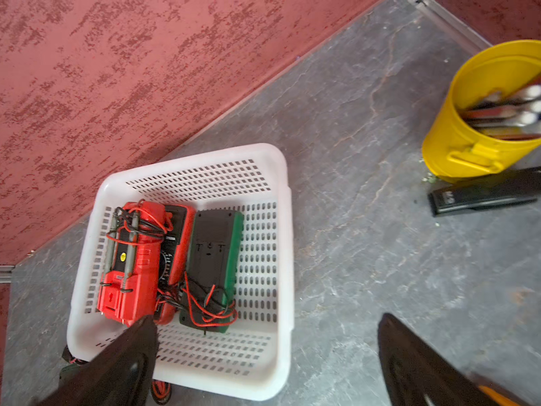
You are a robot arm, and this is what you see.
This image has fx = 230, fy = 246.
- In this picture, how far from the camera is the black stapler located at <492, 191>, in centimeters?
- roughly 25.3 centimeters
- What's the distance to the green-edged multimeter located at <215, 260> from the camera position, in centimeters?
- roughly 35.3 centimeters
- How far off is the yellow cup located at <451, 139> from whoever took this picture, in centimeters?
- roughly 24.0 centimeters
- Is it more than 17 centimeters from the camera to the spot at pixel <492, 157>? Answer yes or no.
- yes
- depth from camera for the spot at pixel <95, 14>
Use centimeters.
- roughly 28.6 centimeters
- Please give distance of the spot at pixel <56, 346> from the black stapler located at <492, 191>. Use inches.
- roughly 31.4 inches
